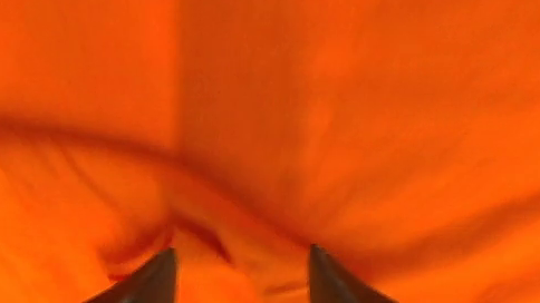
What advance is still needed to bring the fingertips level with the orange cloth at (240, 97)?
4.2 cm
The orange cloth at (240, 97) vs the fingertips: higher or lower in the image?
higher
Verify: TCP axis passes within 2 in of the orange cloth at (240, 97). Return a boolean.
true
